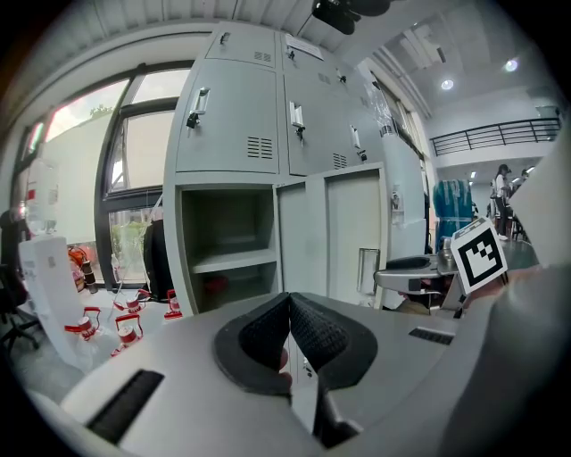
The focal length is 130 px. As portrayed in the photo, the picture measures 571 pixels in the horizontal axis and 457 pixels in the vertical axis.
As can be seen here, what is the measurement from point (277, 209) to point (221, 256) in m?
0.244

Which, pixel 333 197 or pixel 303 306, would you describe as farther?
pixel 333 197

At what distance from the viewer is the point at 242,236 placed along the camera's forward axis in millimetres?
689

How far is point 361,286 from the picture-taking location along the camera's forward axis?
229mm

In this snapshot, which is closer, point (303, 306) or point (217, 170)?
point (303, 306)

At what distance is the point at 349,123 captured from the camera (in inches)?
18.02

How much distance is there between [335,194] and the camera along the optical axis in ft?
0.831

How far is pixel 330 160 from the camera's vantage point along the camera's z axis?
0.415 meters

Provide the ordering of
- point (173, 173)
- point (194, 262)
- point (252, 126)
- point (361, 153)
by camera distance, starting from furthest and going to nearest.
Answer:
1. point (361, 153)
2. point (194, 262)
3. point (252, 126)
4. point (173, 173)

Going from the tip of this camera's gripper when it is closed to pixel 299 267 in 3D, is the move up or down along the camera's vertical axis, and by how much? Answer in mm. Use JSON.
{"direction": "down", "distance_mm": 47}

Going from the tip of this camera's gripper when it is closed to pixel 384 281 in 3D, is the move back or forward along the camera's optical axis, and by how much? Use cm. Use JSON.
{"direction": "forward", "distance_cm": 6.4}

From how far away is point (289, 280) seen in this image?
14.20 inches

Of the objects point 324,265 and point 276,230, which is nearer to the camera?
point 324,265

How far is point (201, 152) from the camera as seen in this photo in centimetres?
26.2

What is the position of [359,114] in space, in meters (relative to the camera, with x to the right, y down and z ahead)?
(0.355, -0.552, 0.493)

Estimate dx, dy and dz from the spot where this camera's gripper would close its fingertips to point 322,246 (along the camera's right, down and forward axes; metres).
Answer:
(0.065, -0.014, 0.162)

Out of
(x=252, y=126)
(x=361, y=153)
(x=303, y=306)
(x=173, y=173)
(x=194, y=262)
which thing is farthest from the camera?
(x=361, y=153)

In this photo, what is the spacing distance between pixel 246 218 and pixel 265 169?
1.348ft

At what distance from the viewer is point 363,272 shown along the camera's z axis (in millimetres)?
227

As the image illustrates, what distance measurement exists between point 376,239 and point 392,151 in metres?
0.692

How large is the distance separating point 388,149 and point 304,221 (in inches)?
28.00

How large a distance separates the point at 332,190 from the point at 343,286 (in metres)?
0.200

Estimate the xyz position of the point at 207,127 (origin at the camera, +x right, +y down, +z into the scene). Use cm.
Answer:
(-19.9, -25.1, 26.1)

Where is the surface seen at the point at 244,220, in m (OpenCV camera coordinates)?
(-0.227, -0.041, 0.689)

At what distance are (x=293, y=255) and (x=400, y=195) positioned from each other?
630 millimetres

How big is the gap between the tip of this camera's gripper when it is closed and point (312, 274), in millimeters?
200

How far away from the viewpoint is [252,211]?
706 mm
